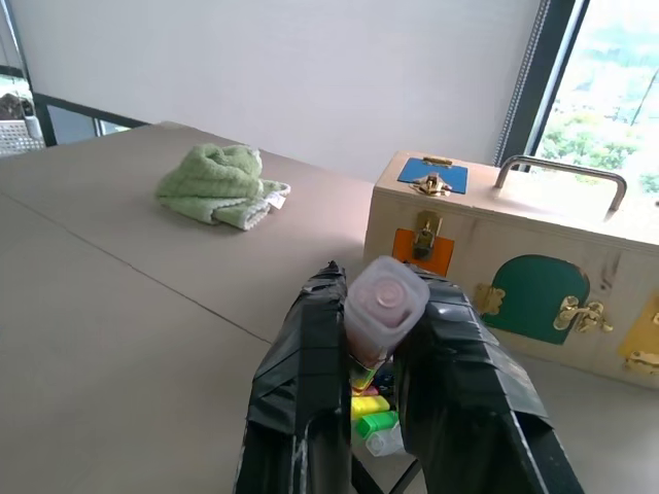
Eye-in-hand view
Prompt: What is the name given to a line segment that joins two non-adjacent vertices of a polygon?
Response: Such a line segment is called a diagonal.

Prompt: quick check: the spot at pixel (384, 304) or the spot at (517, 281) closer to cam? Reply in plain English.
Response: Weighing the spot at pixel (384, 304) against the spot at (517, 281) for camera distance, the nearer is the spot at pixel (384, 304).

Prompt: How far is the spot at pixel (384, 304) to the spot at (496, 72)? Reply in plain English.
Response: A straight line from the spot at pixel (384, 304) to the spot at (496, 72) would be 662 millimeters long.

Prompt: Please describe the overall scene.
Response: A black gripper holds a translucent object with a pinkish tint above a greyish-brown table, with several brightly coloured items visible beneath it. A green cloth lies on the table, and a wooden box with metal latches and coloured panels stands to the right. Behind the table are a pale wall or panel and a bright window with greenery outside.

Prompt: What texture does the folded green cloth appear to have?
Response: The cloth has a soft, fluffy texture resembling terry towelling.

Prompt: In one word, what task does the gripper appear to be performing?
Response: Grasping

